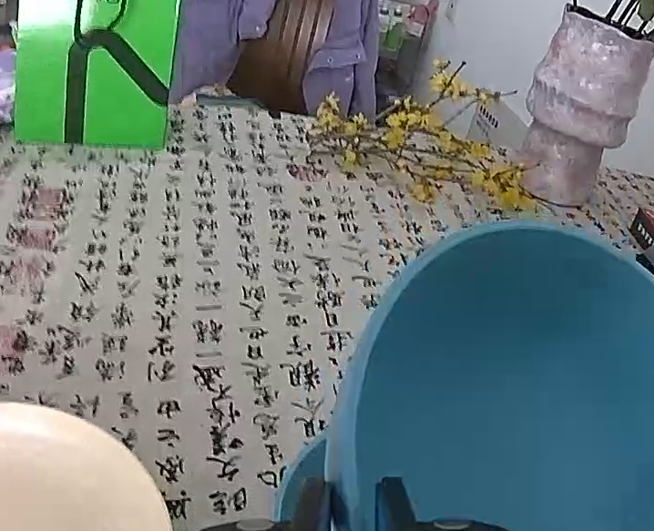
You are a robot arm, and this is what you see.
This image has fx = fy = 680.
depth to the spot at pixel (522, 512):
216 mm.
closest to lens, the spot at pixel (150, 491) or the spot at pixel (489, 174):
The spot at pixel (150, 491).
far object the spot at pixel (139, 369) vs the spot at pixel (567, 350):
The spot at pixel (139, 369).
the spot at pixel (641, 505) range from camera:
211 mm.
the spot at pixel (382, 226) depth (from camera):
704 mm.
